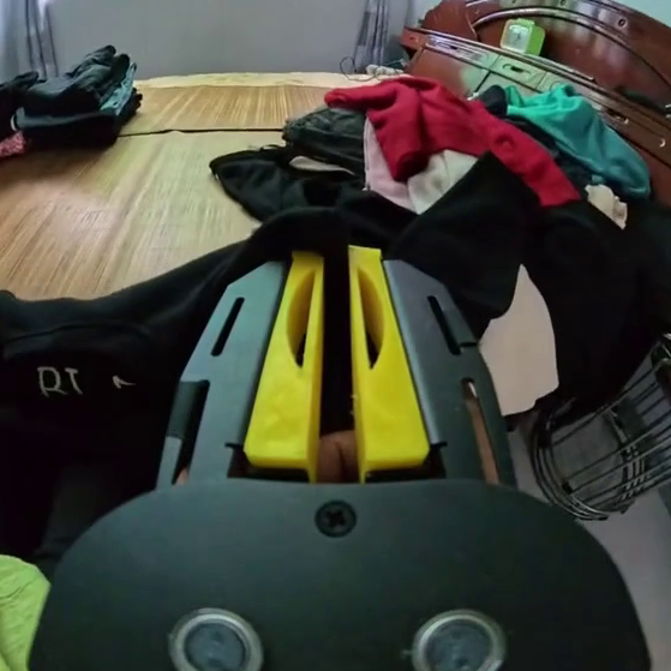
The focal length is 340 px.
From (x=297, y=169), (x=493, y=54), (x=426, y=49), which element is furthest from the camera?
(x=426, y=49)

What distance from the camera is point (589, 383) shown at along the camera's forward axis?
65.9 centimetres

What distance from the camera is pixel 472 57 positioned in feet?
4.03

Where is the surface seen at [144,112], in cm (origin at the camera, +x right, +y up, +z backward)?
(-84.2, 91.2, -108.9)

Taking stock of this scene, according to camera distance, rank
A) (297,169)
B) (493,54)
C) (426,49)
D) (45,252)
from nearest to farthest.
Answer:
1. (45,252)
2. (297,169)
3. (493,54)
4. (426,49)

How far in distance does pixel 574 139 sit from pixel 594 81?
41.0cm

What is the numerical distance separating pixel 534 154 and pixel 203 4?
2817mm

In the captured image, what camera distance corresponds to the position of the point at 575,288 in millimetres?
568

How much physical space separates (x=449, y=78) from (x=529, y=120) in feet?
3.20

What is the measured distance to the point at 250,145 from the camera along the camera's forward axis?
91.5 cm

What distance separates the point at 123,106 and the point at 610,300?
157.2cm

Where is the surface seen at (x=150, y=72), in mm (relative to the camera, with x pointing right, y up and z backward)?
(-1589, 2084, -1962)

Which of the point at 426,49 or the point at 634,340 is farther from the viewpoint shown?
the point at 426,49

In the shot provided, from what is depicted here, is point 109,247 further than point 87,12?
No

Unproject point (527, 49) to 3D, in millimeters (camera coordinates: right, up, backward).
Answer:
(877, 1228, -980)

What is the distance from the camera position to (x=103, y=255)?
0.56 meters

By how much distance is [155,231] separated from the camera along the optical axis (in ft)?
2.02

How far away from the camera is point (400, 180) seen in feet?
2.12

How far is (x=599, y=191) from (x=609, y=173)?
0.460 ft

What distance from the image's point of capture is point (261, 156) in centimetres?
79.3

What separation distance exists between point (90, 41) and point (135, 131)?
2.23 metres

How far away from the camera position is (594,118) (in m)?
0.70

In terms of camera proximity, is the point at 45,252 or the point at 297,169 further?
the point at 297,169
